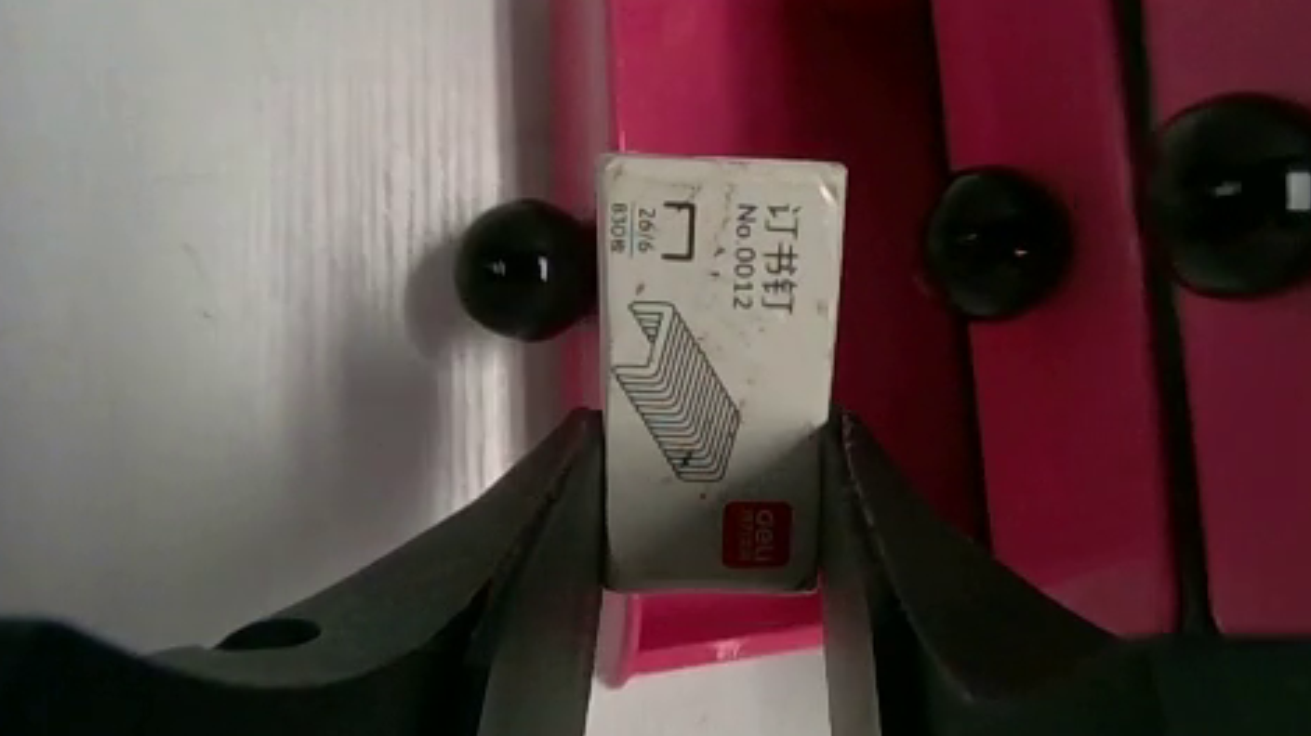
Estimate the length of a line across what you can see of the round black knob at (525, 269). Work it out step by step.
Real size ≈ 3.0 cm
Edges: (525, 199), (525, 341)
Size in pixels = 341 - 199 = 142 px
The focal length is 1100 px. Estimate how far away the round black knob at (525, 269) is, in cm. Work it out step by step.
Distance from the camera = focal length * real size / size in pixels = 1100 * 3.0 / 142 = 23.2 cm
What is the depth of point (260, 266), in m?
0.236
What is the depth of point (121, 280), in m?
0.223
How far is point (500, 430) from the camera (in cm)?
25.7
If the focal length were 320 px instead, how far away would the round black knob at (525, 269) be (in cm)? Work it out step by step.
Distance from the camera = focal length * real size / size in pixels = 320 * 3.0 / 142 = 6.8 cm
